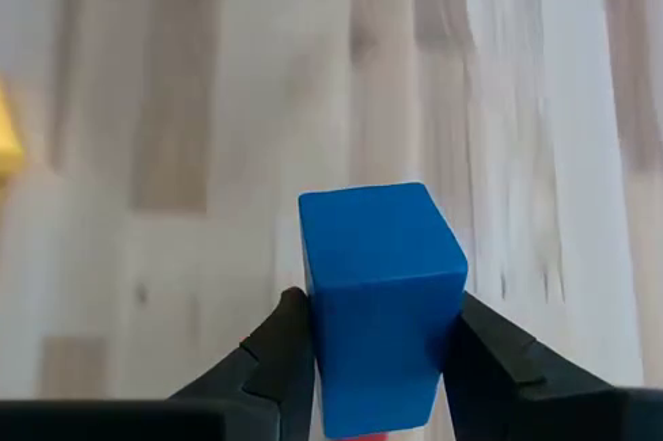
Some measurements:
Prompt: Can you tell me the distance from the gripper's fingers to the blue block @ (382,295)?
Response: 28 mm.

